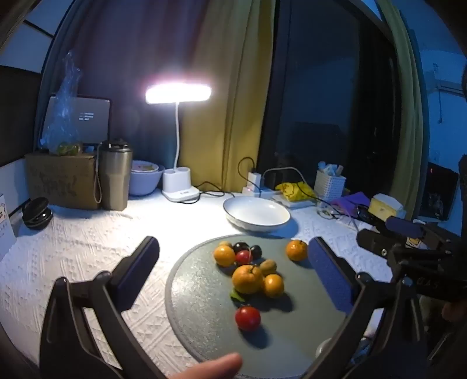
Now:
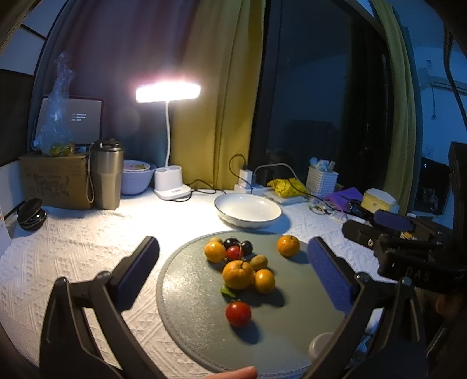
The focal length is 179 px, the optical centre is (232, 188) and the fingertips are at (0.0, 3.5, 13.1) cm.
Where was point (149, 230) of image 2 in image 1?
[154, 232]
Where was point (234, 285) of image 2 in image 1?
[244, 290]
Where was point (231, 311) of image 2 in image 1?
[240, 315]
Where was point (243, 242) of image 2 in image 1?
[253, 247]
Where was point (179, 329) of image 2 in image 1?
[188, 333]
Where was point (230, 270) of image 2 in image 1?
[240, 274]
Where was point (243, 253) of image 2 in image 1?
[253, 257]
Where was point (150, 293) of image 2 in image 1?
[159, 296]
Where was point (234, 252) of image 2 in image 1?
[243, 256]
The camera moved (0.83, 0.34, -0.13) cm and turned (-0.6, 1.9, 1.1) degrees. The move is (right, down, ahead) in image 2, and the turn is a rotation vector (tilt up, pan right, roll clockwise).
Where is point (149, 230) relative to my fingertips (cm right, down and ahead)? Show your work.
In image 1: (154, 232)
Lens distortion: too large to triangulate
Depth by eye ≈ 33.1 cm
Right of the camera ≈ -16.9 cm
Down from the camera ≈ 8.6 cm
From the fingertips = (right, down, depth) - fingertips = (-16.9, 8.6, 33.1) - (0.0, 3.5, 13.1) = (-16.9, 5.1, 20.0) cm
Between the fingers? no
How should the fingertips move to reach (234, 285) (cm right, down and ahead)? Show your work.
In image 1: (244, 290)
Lens distortion: too large to triangulate
Depth by eye ≈ 21.4 cm
Right of the camera ≈ 0.3 cm
Down from the camera ≈ 12.9 cm
From the fingertips = (right, down, depth) - fingertips = (0.3, 12.9, 21.4) - (0.0, 3.5, 13.1) = (0.3, 9.4, 8.3) cm
Between the fingers? no
